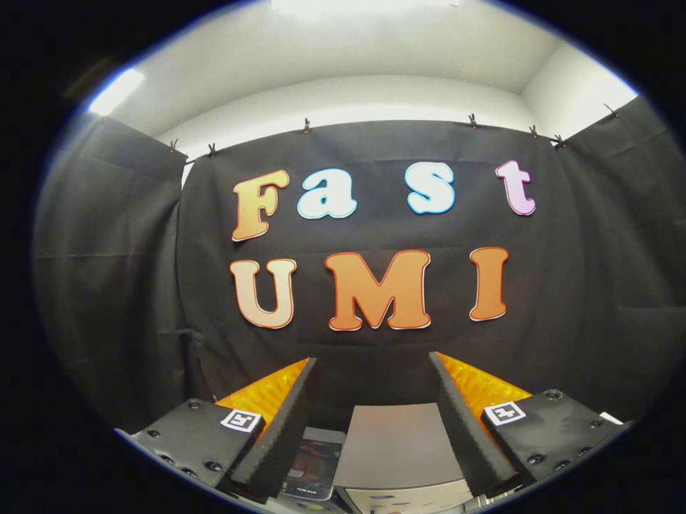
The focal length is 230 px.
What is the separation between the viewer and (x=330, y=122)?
115.8 centimetres

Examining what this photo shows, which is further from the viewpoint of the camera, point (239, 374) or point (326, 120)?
point (326, 120)

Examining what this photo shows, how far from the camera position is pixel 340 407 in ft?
2.863

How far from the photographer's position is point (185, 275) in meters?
1.035

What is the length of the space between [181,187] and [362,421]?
1595mm

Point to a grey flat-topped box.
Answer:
[393,442]

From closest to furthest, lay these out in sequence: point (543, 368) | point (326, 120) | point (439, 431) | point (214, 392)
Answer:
point (439, 431) → point (543, 368) → point (214, 392) → point (326, 120)

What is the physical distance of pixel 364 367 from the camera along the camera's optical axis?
0.875 m

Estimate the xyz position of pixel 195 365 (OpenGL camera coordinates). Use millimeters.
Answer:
(-792, -624, -908)

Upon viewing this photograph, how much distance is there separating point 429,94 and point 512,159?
0.745 meters

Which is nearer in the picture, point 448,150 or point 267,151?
point 448,150

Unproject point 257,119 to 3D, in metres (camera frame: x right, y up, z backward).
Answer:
(-0.619, 1.080, -1.265)

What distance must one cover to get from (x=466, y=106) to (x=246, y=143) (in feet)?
4.485

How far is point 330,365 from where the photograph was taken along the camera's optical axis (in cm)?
90.3

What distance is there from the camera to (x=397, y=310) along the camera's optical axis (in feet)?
2.843

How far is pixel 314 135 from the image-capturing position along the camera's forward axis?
1.080m

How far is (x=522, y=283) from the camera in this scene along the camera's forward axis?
30.89 inches

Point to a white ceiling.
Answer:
(350, 50)

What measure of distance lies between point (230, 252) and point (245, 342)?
0.507 metres
